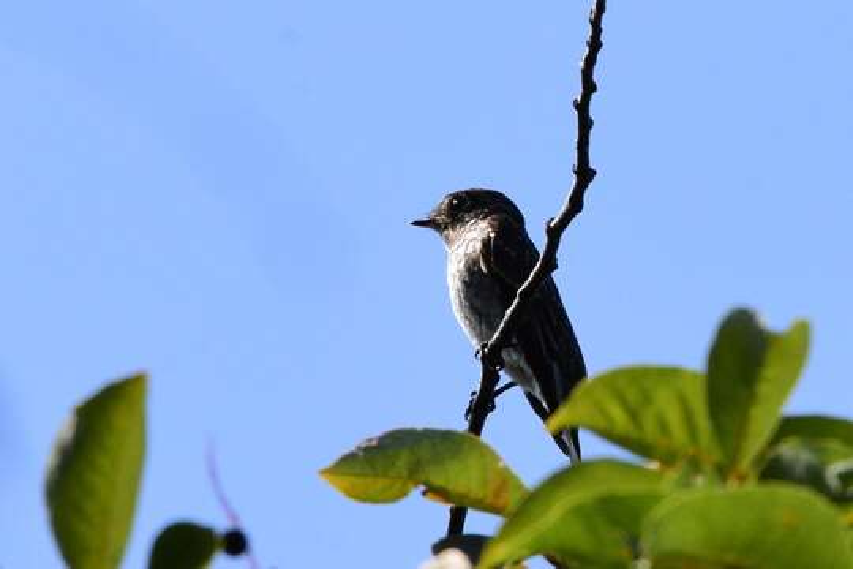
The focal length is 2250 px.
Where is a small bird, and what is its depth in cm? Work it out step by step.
Pixel: (495, 290)
Edge pixels: (454, 192), (577, 460)
Size in pixels = √((577 - 454)² + (460 - 192)²) = 295 px
Real size ≈ 11.8 cm
Depth = focal length · real size / size in pixels = 2250 · 11.8 / 295 = 90.0 cm
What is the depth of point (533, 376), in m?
0.845
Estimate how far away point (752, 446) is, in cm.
38.0
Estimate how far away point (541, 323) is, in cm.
87.2
